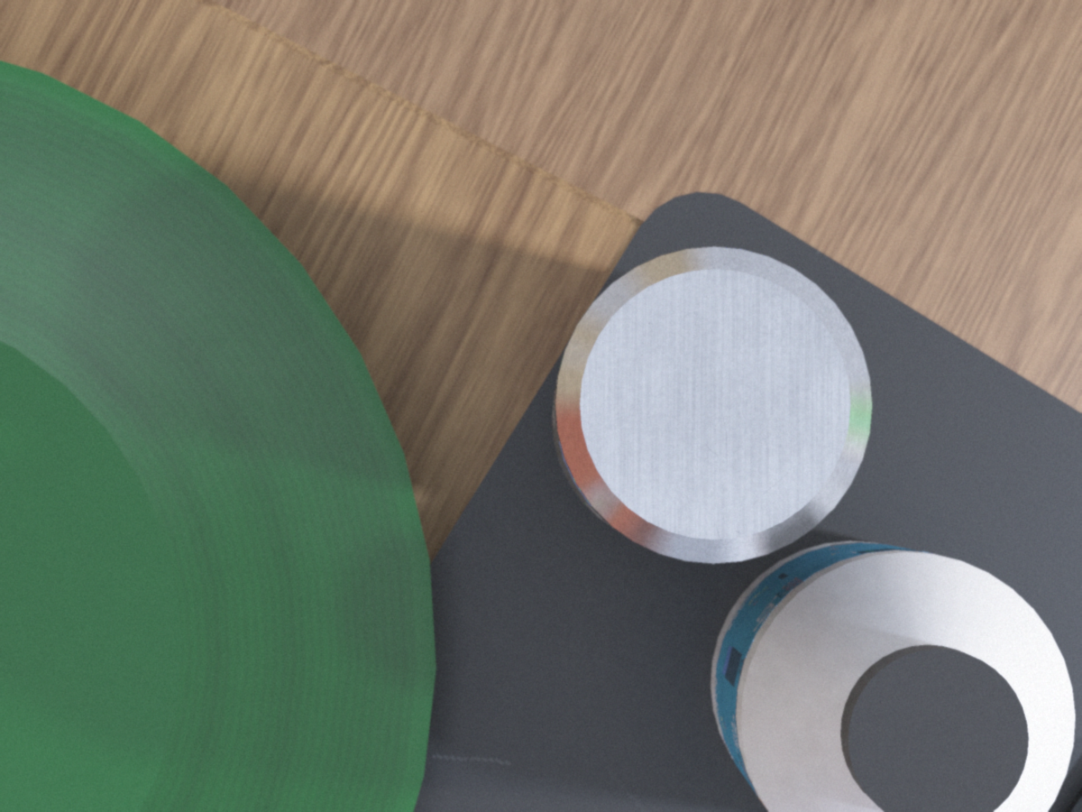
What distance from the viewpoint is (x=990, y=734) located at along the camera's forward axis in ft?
1.60

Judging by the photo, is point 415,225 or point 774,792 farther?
point 415,225

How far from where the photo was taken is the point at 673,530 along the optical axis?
1.598 feet

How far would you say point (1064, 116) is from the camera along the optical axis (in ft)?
4.05

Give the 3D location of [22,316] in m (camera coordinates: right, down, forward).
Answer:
(-0.109, -0.019, 0.617)

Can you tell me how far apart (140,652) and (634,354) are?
0.17 meters

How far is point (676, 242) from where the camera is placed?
0.62 meters

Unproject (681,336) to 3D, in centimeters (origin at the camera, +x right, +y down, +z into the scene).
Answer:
(2.3, -1.1, 48.8)

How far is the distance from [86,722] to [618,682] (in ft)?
0.37

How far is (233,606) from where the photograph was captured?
61.4cm

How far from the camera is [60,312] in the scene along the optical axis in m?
0.61

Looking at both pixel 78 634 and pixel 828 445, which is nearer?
pixel 828 445

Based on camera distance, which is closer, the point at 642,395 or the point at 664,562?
the point at 642,395

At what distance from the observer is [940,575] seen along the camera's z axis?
523 mm

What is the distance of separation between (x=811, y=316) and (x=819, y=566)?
79 millimetres

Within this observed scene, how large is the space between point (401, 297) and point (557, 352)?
0.04 metres

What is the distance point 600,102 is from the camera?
4.051 feet
